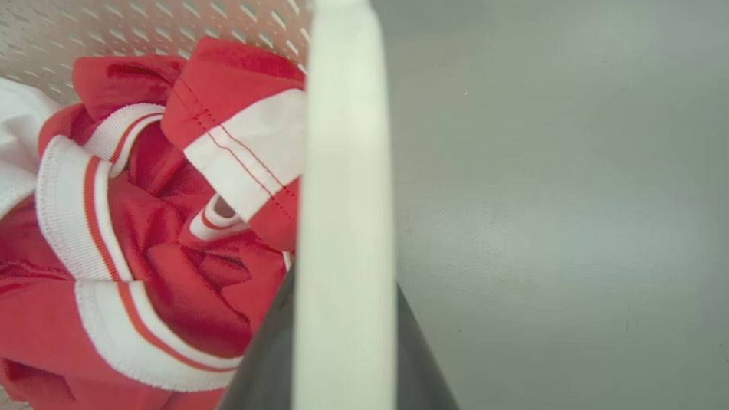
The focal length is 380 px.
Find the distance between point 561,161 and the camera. I'd say 35.3 centimetres.
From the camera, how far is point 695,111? I'd say 34.5 centimetres.
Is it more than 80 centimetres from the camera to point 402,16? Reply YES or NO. NO
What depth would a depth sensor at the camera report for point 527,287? 32.8 centimetres, roughly.
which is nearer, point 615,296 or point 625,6 Point 615,296, it seems.
